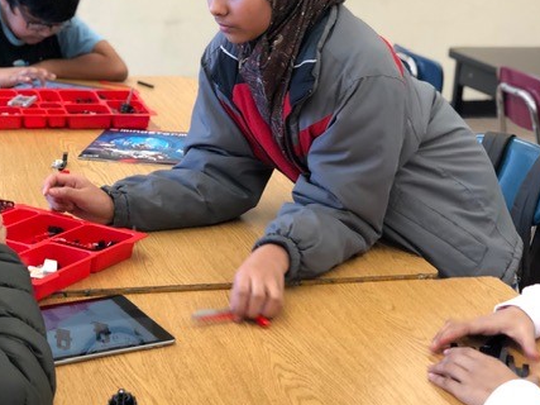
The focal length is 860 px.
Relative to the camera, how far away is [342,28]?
1.53m

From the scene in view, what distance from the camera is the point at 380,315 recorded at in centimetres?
133

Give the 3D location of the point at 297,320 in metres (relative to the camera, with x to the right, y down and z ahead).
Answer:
(0.04, 0.18, 1.30)

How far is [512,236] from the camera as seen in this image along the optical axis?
1691 mm

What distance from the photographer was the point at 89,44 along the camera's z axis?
9.24 ft

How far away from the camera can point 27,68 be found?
8.23 feet

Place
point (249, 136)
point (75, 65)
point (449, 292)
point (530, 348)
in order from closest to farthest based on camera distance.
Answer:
point (530, 348) → point (449, 292) → point (249, 136) → point (75, 65)

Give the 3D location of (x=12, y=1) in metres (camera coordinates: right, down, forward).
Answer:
(-0.77, -0.59, 2.54)

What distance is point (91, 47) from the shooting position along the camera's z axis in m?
2.82

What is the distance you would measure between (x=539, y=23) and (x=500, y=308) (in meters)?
4.37

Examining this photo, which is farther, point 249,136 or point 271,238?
point 249,136

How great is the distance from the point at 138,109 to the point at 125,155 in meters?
0.35

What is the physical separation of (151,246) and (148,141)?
0.68m

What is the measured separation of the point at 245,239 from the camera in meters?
1.62

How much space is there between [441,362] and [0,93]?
1.61 m

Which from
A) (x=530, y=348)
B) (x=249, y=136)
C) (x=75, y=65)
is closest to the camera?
(x=530, y=348)

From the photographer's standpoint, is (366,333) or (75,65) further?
(75,65)

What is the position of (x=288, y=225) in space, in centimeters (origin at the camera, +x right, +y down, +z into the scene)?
(3, 4, 142)

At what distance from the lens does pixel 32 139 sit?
2.11 meters

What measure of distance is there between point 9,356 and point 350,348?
490mm

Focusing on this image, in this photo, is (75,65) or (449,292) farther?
(75,65)

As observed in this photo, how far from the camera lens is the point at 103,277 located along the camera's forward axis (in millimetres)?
1397

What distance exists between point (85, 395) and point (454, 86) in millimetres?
2980
